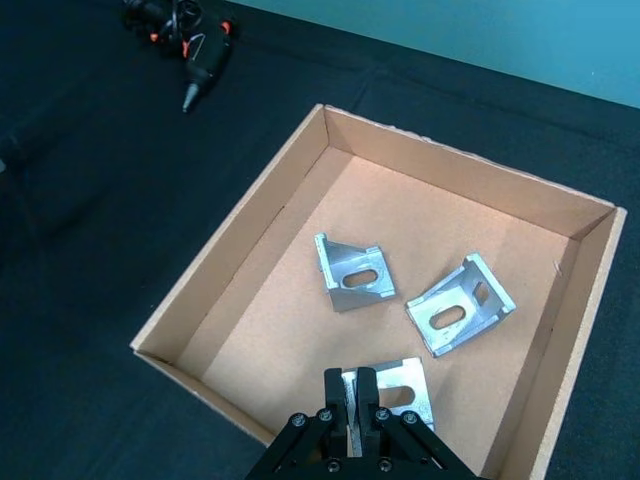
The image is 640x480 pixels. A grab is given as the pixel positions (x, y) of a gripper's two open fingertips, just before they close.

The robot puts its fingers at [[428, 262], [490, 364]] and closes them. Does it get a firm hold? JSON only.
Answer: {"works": true}

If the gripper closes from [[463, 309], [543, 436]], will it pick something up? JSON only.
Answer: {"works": false, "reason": "finger_hits_object"}

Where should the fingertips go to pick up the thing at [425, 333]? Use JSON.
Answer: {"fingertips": [[441, 265], [493, 351]]}

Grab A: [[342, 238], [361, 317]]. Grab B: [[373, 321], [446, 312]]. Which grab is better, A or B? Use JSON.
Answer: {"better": "A", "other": "misses"}

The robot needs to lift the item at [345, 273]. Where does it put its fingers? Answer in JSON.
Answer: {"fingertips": [[331, 225], [363, 335]]}

